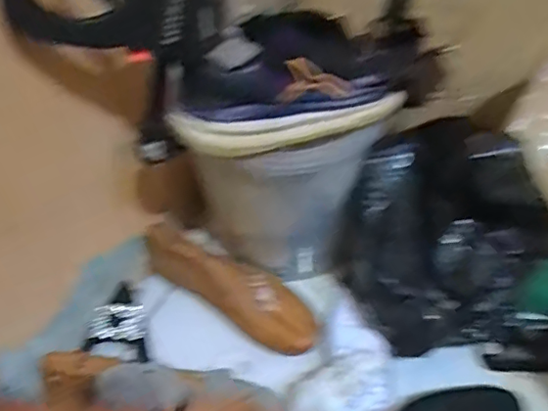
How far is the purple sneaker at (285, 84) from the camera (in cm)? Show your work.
Edges: (168, 121), (393, 63)
Actual size across the line of sight: about 22.1 cm
Size in pixels = sqrt((393 - 168)^2 + (121 - 63)^2) = 232 px
Focal length: about 550 px
Distance = focal length * actual size / size in pixels = 550 * 22.1 / 232 = 52.4 cm
